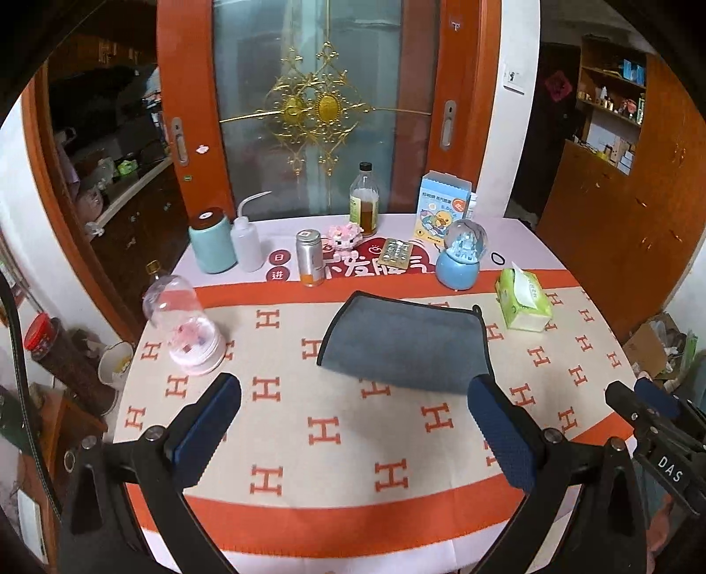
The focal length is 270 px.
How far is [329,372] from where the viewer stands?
0.434 m

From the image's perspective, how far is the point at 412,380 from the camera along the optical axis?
415 millimetres

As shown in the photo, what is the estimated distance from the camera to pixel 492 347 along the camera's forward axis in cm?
47.0

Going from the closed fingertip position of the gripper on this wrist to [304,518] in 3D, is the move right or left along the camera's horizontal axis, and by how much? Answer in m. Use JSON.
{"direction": "left", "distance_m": 0.062}

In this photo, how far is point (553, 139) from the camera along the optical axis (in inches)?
74.20

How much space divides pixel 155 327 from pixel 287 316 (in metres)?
0.251

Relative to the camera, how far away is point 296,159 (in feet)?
2.347

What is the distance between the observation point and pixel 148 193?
1.305 meters

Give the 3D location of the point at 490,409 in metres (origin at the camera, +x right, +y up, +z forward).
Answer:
(0.055, -0.043, 0.091)

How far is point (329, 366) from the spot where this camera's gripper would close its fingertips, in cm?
30.0

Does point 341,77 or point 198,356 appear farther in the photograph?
point 341,77

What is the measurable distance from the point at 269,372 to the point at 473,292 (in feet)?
1.508

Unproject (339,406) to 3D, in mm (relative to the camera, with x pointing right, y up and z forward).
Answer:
(-18, -164, 392)

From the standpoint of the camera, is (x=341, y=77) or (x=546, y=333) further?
(x=341, y=77)

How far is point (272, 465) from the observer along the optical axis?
1.053ft

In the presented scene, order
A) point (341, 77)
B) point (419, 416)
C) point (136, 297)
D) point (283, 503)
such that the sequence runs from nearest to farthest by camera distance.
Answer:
point (283, 503)
point (419, 416)
point (341, 77)
point (136, 297)

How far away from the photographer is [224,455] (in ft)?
1.058

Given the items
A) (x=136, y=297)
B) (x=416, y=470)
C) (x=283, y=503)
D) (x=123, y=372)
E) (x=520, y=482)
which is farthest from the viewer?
(x=136, y=297)

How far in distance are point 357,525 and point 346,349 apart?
0.283 metres

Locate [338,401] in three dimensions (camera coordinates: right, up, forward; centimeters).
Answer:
(-2.0, -15.7, 39.9)

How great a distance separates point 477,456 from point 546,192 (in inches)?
120.73

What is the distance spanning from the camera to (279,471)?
0.315 m

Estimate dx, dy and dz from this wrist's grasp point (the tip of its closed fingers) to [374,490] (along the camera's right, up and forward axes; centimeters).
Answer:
(3.1, -22.4, 17.1)

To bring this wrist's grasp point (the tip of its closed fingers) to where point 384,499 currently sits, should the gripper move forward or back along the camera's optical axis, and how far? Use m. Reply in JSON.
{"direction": "forward", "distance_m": 0.161}

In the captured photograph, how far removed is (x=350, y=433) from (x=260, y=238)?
1.838 feet

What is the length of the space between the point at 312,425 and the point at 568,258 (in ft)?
7.763
